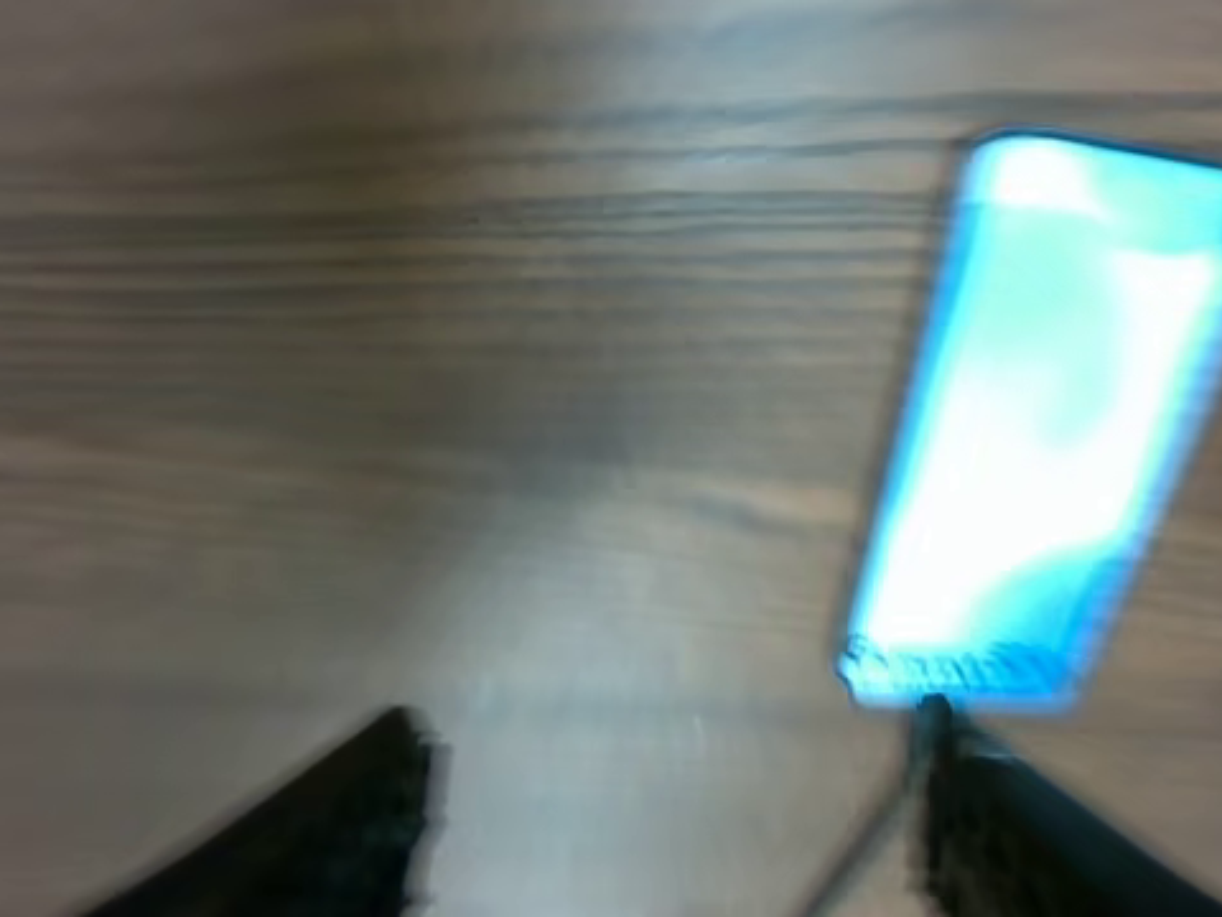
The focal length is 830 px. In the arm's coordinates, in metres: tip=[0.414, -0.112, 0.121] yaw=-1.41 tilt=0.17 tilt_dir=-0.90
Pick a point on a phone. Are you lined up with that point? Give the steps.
Phone: at (1111, 245)
Where the gripper would land: (613, 411)
Gap right in the image ≈ 0.121 m
Gap up in the image ≈ 0.042 m
Image right, in the arm's axes = (cos(yaw), sin(yaw)) = (cos(-1.41), sin(-1.41)) = (0.160, -0.987)
Image up, in the arm's axes = (-sin(yaw), cos(yaw)) = (0.987, 0.160)
Move = gap right · image right + gap up · image up = 0.121 · (0.160, -0.987) + 0.042 · (0.987, 0.160) = (0.061, -0.113) m
Target = tip + move = (0.414, -0.112) + (0.061, -0.113) = (0.475, -0.225) m
Length of the move = √(0.061² + (-0.113)²) = 0.128 m
Lined up (within 0.02 m)? 0.128 ≥ 0.02, so no
